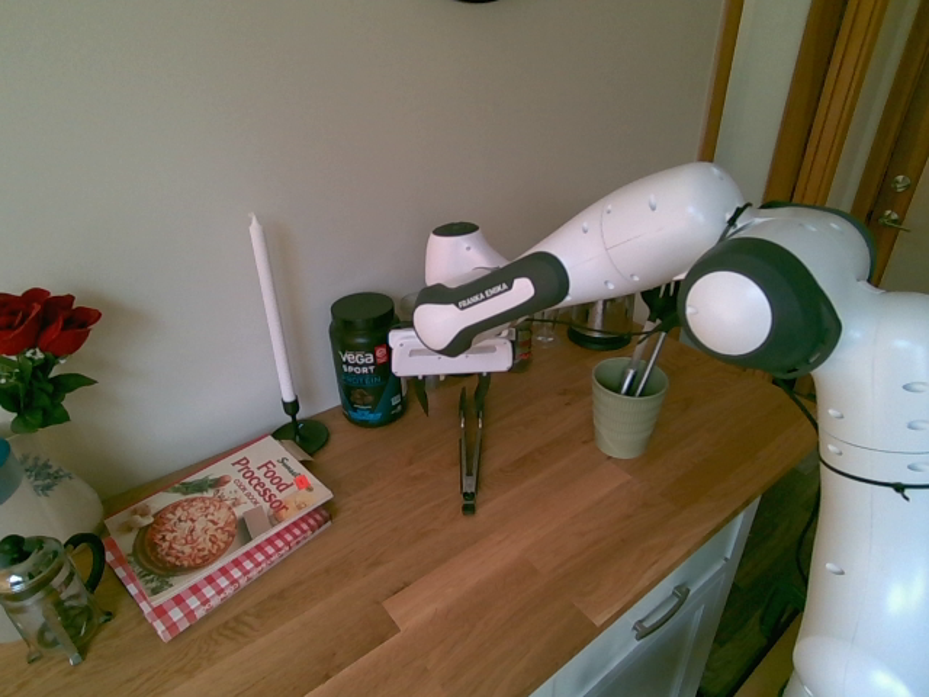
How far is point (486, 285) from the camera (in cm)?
66.7
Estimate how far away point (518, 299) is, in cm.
64.5
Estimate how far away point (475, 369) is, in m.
0.96
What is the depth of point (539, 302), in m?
0.63
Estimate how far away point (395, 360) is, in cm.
93.3
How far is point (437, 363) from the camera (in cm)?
94.6
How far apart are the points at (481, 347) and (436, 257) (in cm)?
18.6
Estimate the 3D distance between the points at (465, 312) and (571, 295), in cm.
14.0
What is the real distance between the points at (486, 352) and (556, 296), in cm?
33.9
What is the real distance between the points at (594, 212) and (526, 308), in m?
0.12
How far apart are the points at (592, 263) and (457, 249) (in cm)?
25.8
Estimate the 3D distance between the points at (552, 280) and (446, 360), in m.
0.37
